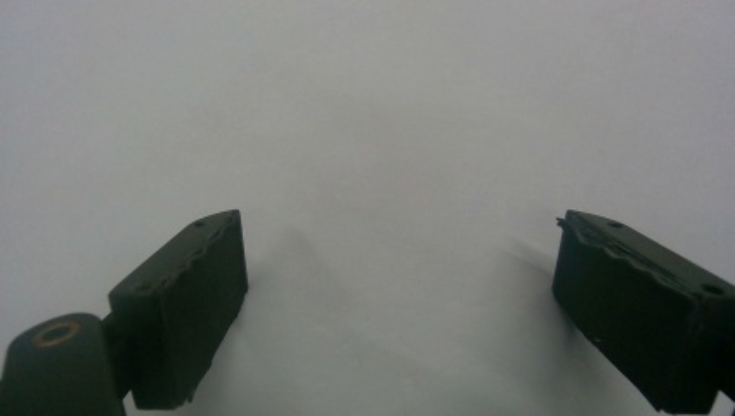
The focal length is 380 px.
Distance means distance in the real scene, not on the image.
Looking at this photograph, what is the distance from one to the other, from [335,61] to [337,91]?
0.015m

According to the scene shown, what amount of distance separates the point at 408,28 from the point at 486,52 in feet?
0.106

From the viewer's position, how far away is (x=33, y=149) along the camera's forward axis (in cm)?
11.9

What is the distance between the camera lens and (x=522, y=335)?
0.094 meters

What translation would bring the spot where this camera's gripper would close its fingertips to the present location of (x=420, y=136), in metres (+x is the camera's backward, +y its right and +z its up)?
(-0.012, 0.009, 0.030)

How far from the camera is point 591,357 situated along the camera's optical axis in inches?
3.59

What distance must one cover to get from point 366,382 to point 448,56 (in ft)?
0.381

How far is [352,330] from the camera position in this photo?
0.094m

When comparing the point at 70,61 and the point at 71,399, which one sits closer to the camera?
the point at 71,399

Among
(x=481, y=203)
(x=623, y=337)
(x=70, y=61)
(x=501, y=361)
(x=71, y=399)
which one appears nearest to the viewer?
(x=71, y=399)

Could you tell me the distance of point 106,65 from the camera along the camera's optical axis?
139mm

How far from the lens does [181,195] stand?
11.3cm

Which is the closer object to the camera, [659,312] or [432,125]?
[659,312]

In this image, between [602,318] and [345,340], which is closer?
[602,318]

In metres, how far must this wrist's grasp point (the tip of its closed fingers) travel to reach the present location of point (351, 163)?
0.025

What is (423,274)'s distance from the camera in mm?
101

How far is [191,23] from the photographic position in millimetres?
150

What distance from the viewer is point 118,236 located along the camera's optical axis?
0.346ft

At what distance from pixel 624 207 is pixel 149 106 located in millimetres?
157

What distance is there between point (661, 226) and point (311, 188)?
103 millimetres

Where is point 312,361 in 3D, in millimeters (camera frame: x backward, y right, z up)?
(-91, -13, -37)

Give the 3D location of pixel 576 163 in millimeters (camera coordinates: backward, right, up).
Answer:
(-119, 67, 14)

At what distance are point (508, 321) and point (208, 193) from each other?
0.091 metres

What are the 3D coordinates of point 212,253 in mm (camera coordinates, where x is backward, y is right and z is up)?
(-73, -30, -9)

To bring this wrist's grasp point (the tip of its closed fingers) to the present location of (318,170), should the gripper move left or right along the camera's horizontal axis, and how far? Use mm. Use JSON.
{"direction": "left", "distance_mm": 24}

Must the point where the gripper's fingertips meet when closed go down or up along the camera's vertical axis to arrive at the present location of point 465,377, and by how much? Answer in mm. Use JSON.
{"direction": "down", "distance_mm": 34}

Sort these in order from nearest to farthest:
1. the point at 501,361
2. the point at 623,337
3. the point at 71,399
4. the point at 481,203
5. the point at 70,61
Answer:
the point at 71,399
the point at 623,337
the point at 501,361
the point at 481,203
the point at 70,61
